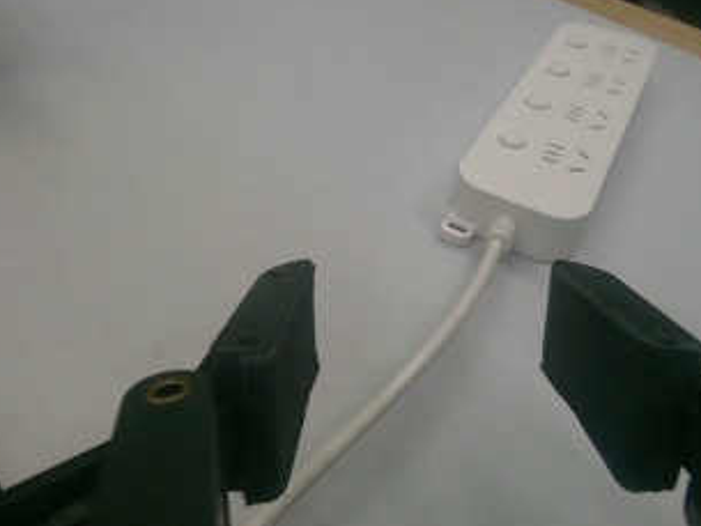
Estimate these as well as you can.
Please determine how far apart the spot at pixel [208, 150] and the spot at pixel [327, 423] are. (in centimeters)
~18.6 cm

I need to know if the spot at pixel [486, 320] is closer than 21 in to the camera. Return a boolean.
True

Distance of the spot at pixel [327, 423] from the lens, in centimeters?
~19.2 cm

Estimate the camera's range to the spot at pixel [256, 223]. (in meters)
~0.263 m

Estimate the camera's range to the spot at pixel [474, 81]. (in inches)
~13.6 in

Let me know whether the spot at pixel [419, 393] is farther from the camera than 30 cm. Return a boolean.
False

